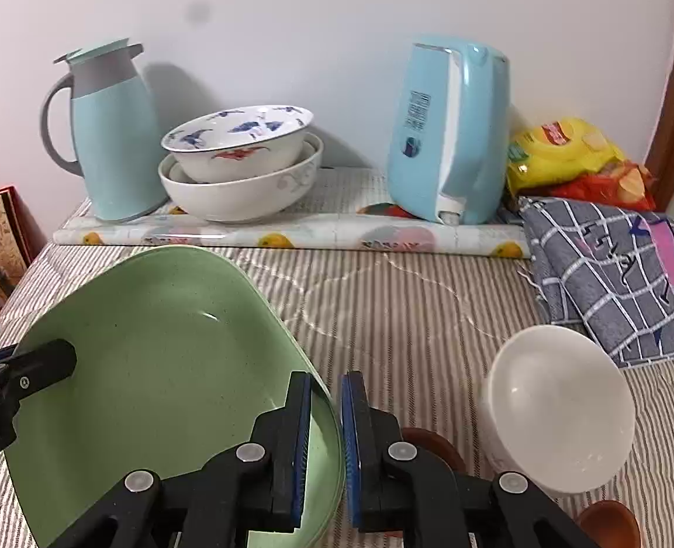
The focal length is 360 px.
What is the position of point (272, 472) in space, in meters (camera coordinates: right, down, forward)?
(-0.014, 0.045, 0.071)

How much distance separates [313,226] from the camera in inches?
14.59

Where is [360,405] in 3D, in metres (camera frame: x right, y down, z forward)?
(0.007, 0.037, 0.096)

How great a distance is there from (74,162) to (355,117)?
39.3 cm

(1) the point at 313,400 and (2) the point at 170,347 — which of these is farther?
(2) the point at 170,347

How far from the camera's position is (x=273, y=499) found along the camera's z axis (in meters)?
0.063

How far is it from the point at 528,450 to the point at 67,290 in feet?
1.604

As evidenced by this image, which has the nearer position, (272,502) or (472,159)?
(272,502)

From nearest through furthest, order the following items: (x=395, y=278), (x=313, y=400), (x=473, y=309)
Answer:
(x=313, y=400)
(x=473, y=309)
(x=395, y=278)

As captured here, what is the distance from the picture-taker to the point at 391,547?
0.579 feet

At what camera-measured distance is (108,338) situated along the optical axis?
0.146 metres

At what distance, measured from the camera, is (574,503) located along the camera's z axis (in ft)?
0.594

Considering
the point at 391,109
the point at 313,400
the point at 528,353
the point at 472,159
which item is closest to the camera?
the point at 313,400

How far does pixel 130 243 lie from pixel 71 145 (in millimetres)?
316

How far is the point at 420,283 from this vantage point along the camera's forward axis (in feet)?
1.123

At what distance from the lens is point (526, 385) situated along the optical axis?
231 mm

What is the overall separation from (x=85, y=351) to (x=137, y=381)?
33 mm

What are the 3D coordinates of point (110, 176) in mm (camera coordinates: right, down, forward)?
(-287, -127, 382)

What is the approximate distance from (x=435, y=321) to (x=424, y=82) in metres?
0.240

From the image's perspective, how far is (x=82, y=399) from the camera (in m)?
0.135

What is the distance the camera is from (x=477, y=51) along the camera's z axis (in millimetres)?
247

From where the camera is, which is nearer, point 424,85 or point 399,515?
point 399,515

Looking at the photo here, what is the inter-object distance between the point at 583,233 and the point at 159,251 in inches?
14.76
